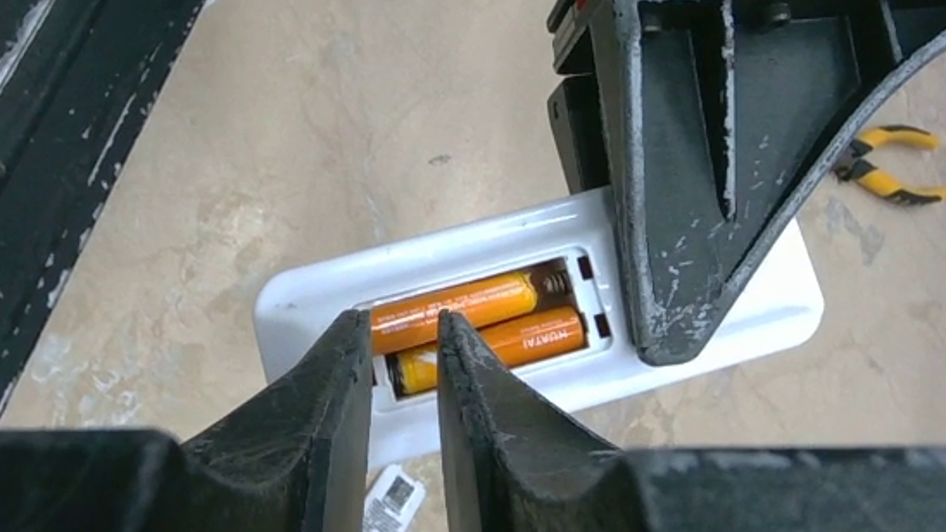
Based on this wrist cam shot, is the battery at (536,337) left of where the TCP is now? no
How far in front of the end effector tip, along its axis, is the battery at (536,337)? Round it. about 0.01 m
